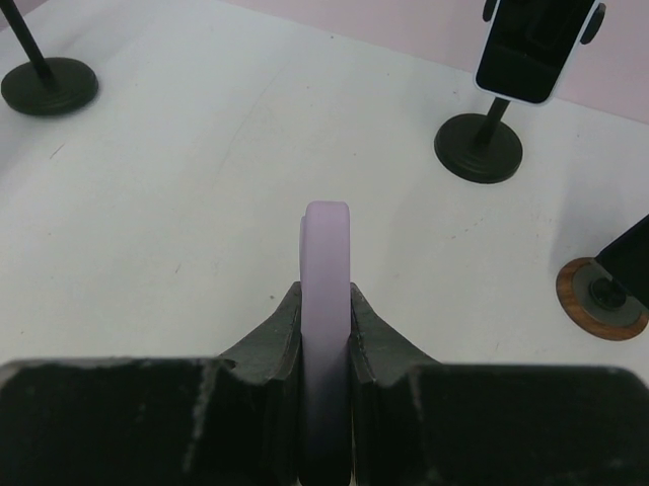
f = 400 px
> Which lies at the greater depth: the spot at pixel [358, 304] or the spot at pixel [590, 70]?
spot at pixel [590, 70]
> Range to the spot at pixel [351, 433]? Measure in mm. Digits only.
91
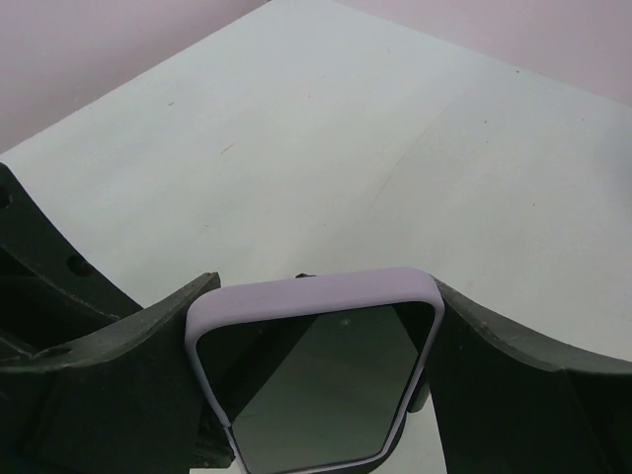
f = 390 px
> Which lies at the greater depth: the spot at pixel [199, 183] or the spot at pixel [547, 358]?
spot at pixel [199, 183]
> Range to the spot at pixel [331, 128]? Measure in mm. Digits only.
510
